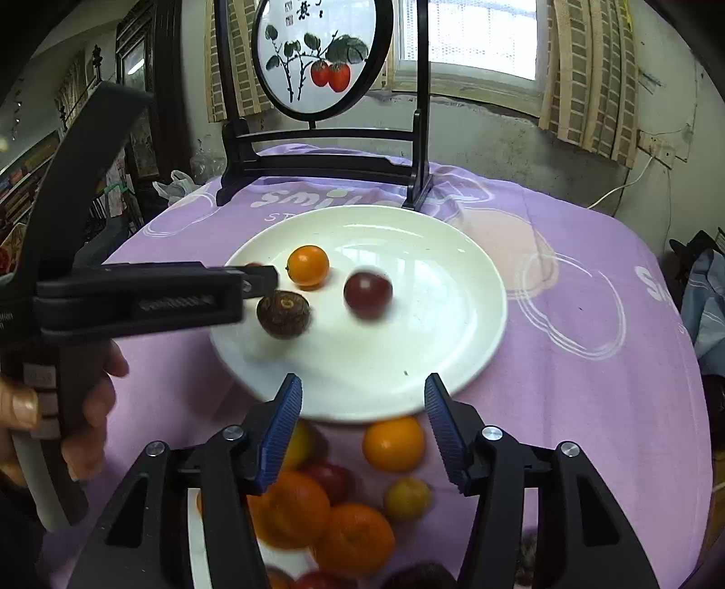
Input: Give the depth of the surface at (500, 183) relative to the camera.
Output: about 0.418 meters
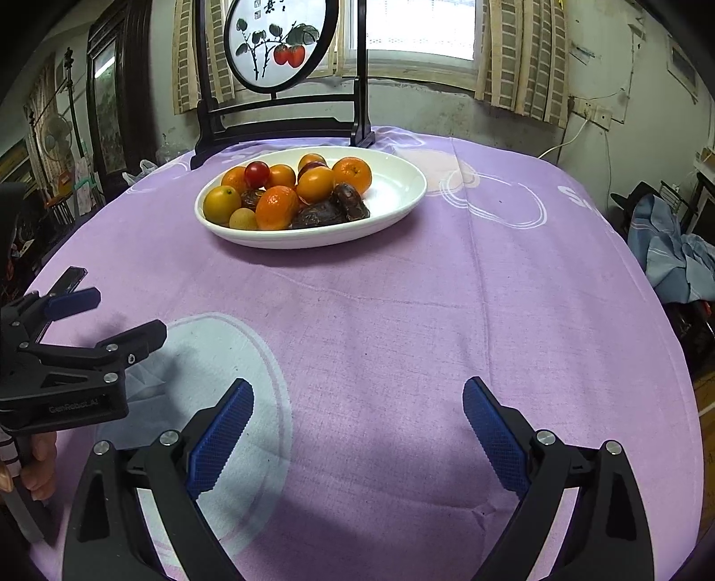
Input: Give the depth of the surface at (261, 192) relative to the camera.
Output: about 0.261 meters
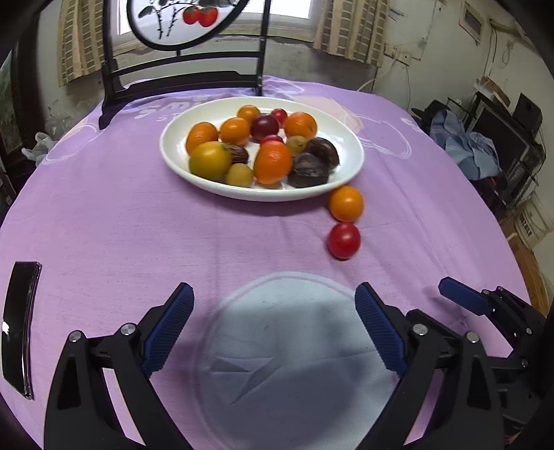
Input: Give the depth of the surface at (338, 74) relative to the camera.
Output: about 0.860 meters
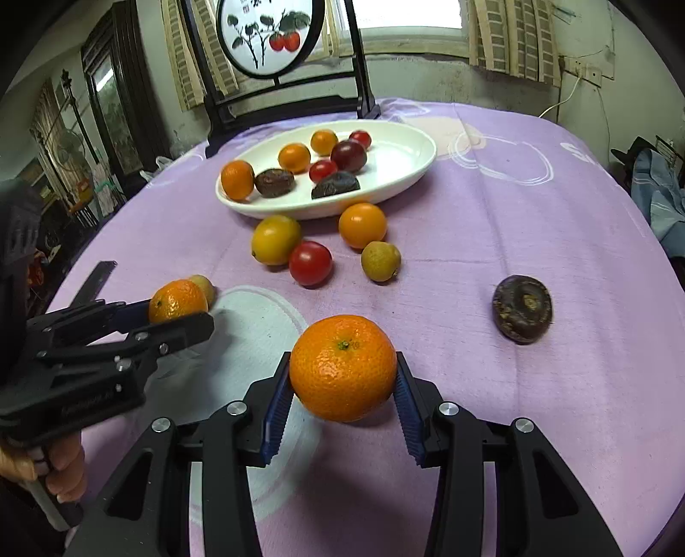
Input: Give the depth of the surface at (130, 267) relative to the camera.
Output: about 0.257 meters
